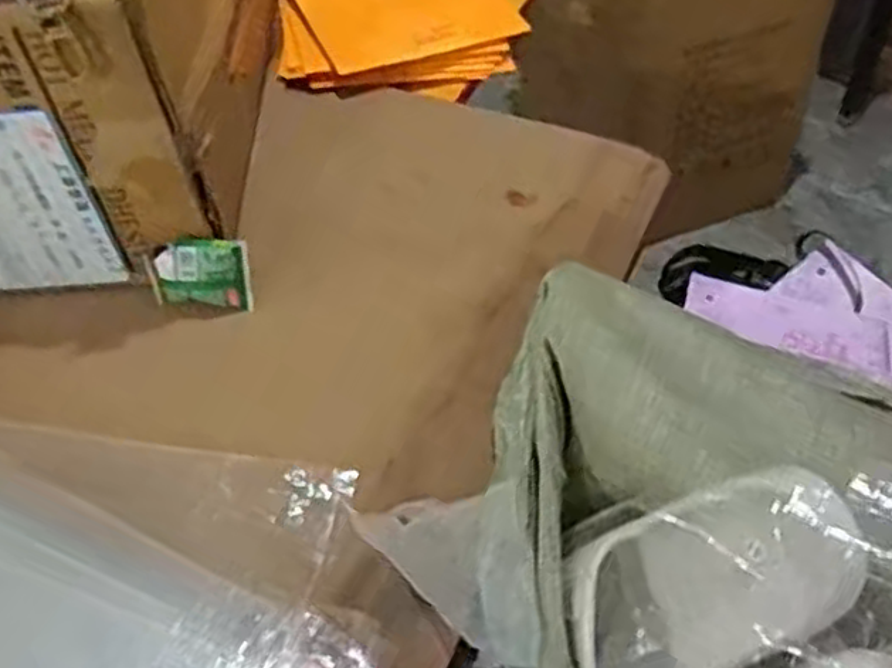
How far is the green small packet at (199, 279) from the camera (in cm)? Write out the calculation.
Endpoints: (147, 274), (250, 274)
Real span ≈ 7.8 cm
Span in the image = 250 - 147 = 103 px
Focal length ≈ 910 px
Depth = focal length * real span / span in the image = 910 * 7.8 / 103 = 68.9 cm
